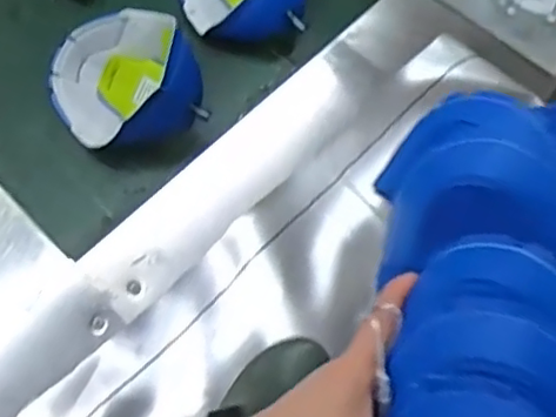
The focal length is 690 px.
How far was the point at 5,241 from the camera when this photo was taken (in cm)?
73.6

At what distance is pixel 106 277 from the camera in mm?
729

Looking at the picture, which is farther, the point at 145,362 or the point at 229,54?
the point at 229,54

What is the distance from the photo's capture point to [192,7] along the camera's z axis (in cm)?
90.2

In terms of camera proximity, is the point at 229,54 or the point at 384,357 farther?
the point at 229,54

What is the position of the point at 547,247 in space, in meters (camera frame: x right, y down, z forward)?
(0.149, 0.019, 0.420)

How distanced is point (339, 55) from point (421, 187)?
46.8cm

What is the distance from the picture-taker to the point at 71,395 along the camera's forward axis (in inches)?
26.46

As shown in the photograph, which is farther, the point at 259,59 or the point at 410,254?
the point at 259,59

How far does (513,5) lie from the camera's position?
964 millimetres

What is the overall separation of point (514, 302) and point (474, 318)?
0.076 feet

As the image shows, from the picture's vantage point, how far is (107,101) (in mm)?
828

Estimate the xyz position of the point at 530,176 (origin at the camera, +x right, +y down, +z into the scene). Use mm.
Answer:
(148, -22, 436)

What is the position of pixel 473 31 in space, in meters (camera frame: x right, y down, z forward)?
(0.261, -0.243, 0.947)

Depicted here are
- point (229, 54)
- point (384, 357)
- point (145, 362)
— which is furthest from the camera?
point (229, 54)

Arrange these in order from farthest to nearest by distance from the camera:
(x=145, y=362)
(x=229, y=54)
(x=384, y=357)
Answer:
(x=229, y=54), (x=145, y=362), (x=384, y=357)

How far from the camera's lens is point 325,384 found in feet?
1.40

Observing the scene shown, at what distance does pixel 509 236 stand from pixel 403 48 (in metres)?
0.54

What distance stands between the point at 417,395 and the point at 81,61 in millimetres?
617

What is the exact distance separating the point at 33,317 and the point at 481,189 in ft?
1.52

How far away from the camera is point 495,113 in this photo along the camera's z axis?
462 mm

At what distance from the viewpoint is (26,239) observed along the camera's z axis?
0.74 m

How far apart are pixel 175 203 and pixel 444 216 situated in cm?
39.9
